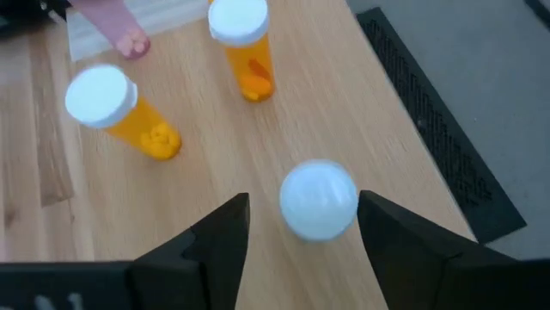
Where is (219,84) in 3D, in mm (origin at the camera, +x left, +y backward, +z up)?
(39, -178, 46)

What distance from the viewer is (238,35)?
0.389 feet

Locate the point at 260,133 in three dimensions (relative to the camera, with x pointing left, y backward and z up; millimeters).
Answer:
(11, -166, 14)

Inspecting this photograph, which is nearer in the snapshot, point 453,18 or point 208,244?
point 208,244

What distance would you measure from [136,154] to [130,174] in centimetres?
1.2

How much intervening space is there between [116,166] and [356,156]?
0.14m

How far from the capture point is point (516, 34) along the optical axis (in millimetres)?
1295

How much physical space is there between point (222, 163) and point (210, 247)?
0.10m

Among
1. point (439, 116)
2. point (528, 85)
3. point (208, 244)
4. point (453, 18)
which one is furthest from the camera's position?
point (453, 18)

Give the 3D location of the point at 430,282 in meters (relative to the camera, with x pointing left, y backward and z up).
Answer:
(-0.034, -0.063, -0.029)

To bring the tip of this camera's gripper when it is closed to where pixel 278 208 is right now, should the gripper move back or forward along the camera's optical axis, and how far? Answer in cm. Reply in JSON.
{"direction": "forward", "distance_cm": 4.2}

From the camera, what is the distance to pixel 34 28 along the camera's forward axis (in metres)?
0.40

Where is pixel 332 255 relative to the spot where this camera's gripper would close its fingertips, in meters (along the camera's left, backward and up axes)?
(-0.016, -0.033, -0.032)

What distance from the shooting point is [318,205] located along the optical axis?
0.09 meters

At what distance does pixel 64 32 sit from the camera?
0.40m

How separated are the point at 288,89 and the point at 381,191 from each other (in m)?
0.08

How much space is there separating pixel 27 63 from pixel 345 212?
1.618 feet

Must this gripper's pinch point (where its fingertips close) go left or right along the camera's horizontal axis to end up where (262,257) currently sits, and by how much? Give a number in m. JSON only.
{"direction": "left", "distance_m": 0.019}

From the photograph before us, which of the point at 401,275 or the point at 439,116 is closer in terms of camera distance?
the point at 401,275

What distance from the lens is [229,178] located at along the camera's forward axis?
0.519 ft

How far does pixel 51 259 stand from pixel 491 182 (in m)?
0.73

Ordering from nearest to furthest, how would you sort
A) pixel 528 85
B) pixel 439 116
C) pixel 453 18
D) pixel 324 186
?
pixel 324 186
pixel 439 116
pixel 528 85
pixel 453 18

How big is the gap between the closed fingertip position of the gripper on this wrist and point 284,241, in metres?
0.04

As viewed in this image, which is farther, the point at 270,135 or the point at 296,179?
the point at 270,135

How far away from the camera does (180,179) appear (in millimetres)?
160

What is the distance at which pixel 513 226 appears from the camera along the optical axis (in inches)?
20.95

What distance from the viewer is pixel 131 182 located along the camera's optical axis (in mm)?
162
